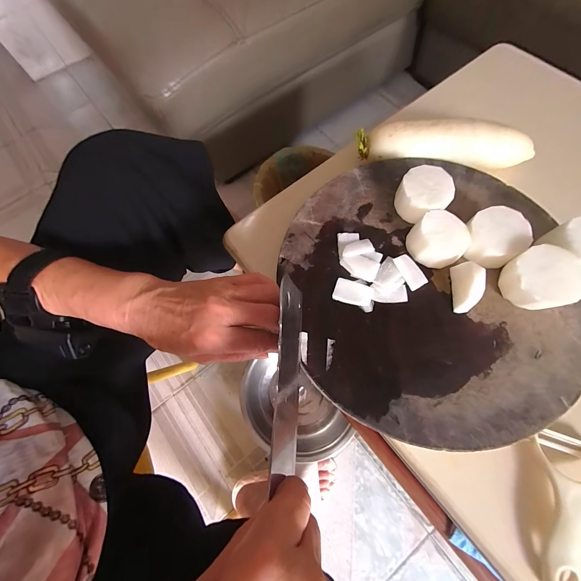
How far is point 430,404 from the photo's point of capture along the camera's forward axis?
234 mm

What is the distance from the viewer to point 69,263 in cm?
24.5

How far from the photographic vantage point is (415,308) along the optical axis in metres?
0.26

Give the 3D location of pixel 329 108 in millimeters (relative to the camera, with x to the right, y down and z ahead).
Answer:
(141, -653, 969)

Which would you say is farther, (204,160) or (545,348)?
(204,160)

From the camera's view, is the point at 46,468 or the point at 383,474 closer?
the point at 46,468

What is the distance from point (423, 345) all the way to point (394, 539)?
62.8 centimetres

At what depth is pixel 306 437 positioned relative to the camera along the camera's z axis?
64.8 centimetres

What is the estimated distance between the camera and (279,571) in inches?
4.21

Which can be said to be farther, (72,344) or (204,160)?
(204,160)

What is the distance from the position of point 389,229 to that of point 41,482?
409mm

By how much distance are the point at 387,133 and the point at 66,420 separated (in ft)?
1.60

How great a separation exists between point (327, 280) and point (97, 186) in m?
0.27

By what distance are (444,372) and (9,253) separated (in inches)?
15.83

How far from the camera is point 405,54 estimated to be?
39.57 inches

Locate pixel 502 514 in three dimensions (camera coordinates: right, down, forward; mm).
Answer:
(191, 202, 243)

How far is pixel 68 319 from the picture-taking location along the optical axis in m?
0.26

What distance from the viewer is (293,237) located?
0.973 feet

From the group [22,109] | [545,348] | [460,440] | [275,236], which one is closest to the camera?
[460,440]

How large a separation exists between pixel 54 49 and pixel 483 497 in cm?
199.1

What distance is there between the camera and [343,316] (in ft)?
0.87

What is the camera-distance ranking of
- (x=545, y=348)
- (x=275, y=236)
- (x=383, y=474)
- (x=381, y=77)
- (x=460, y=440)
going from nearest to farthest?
(x=460, y=440), (x=545, y=348), (x=275, y=236), (x=383, y=474), (x=381, y=77)

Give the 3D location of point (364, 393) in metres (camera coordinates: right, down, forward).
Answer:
(0.066, 0.092, 0.241)
